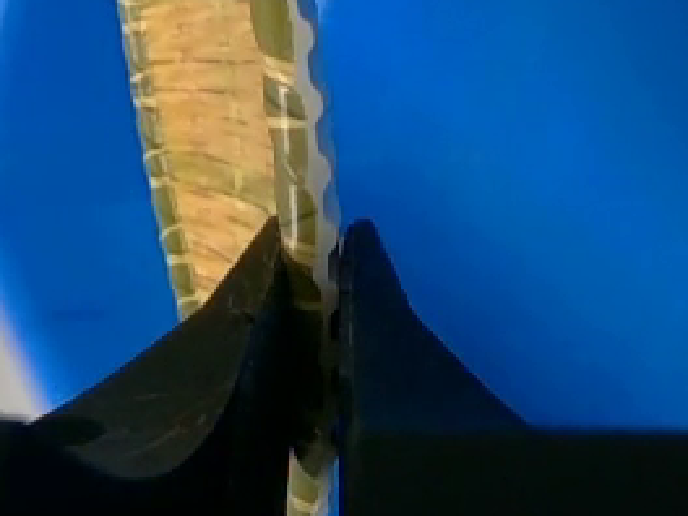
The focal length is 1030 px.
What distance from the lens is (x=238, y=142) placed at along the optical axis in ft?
0.641

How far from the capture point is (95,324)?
392mm

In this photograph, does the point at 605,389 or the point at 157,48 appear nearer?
the point at 157,48

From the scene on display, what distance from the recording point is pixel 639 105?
331 mm

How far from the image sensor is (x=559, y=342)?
1.193ft

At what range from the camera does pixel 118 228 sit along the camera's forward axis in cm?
44.3

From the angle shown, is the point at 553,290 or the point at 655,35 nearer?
the point at 655,35

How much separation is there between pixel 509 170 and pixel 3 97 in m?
0.212

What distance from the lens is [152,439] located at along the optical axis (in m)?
0.077

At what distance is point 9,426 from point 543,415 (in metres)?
0.343

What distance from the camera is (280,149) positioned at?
122 millimetres

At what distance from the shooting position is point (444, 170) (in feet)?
1.326

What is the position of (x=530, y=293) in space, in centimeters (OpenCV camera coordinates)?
(6.7, 1.2, 37.3)

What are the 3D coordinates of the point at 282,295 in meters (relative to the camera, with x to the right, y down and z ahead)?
(-0.007, 0.004, 0.119)

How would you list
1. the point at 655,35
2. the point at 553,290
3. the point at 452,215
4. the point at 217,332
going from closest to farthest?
the point at 217,332, the point at 655,35, the point at 553,290, the point at 452,215

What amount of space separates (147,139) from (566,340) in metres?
0.172

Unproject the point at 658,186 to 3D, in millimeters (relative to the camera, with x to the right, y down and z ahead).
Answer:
(101, -23, 327)

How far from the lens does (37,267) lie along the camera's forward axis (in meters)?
0.412

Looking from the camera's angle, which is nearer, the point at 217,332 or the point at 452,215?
the point at 217,332

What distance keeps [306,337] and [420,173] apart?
30.0 centimetres

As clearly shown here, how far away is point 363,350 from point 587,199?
26.6 cm

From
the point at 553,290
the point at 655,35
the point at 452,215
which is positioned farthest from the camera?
the point at 452,215

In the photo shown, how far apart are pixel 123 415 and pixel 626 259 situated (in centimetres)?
27.9
